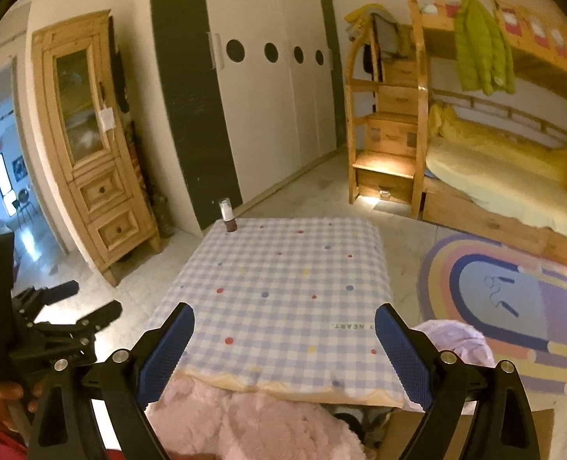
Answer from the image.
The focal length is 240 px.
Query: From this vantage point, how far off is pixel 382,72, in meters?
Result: 1.791
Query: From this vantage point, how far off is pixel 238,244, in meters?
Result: 0.605
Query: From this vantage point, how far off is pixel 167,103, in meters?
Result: 0.996
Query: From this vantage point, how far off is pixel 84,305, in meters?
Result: 1.028
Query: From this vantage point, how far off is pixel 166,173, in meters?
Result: 1.307
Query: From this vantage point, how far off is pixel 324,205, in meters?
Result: 1.642
